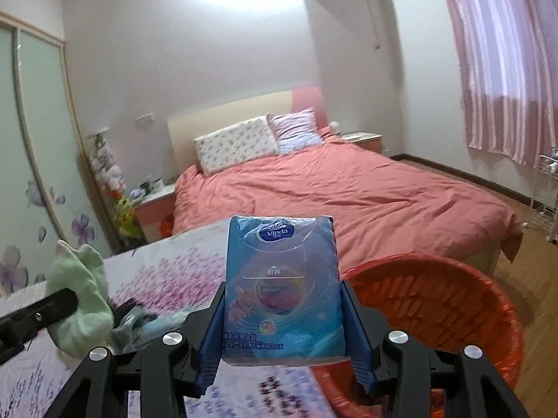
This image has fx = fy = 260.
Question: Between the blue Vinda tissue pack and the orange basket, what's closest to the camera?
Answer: Going with the blue Vinda tissue pack.

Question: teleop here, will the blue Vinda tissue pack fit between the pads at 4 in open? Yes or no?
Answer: Yes.

